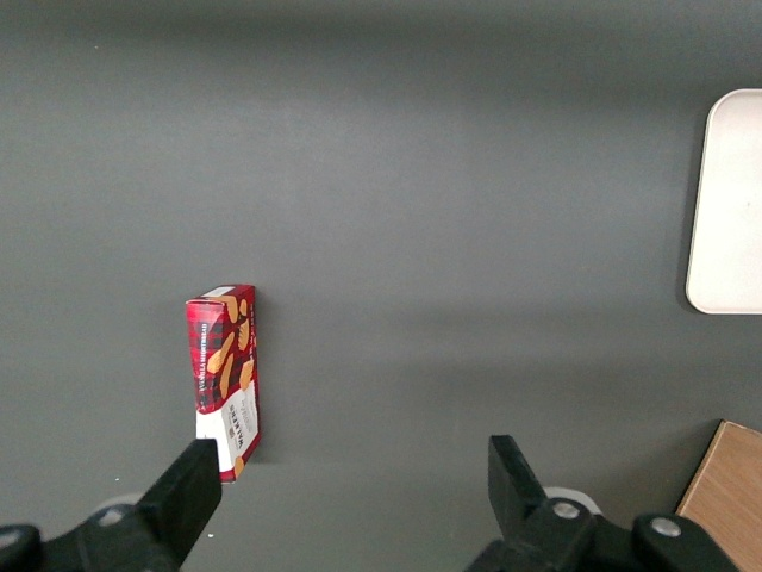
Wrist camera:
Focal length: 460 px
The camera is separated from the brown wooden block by 54.4 cm.
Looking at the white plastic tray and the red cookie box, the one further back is the white plastic tray.
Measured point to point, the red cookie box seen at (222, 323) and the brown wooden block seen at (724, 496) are 60.9 cm apart.
